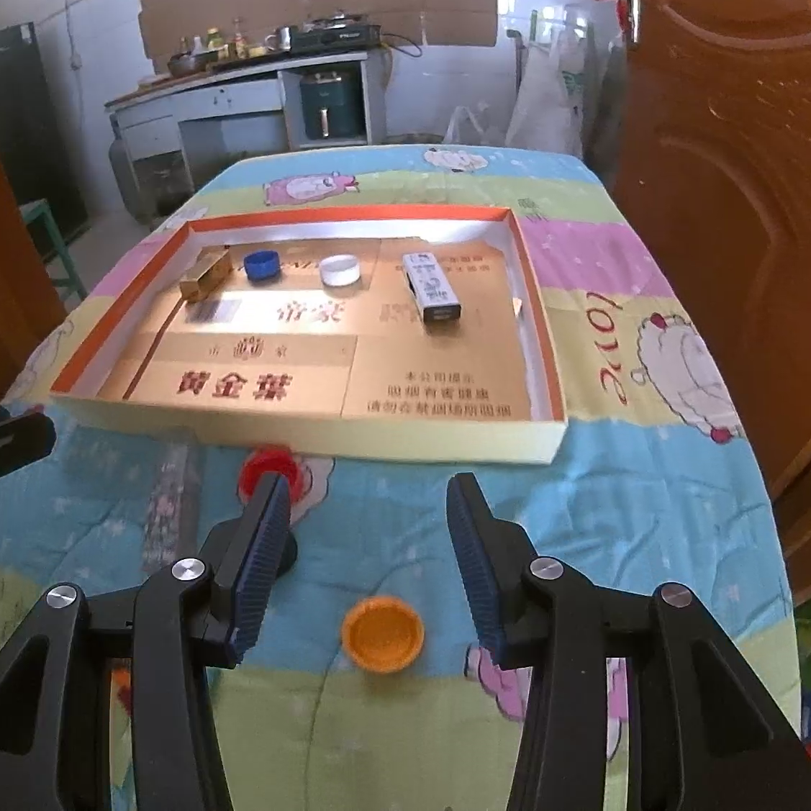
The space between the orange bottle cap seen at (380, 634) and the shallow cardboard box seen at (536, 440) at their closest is 70 millimeters.
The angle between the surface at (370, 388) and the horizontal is 0°.
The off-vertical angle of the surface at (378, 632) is 81°.
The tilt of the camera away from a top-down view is 41°.
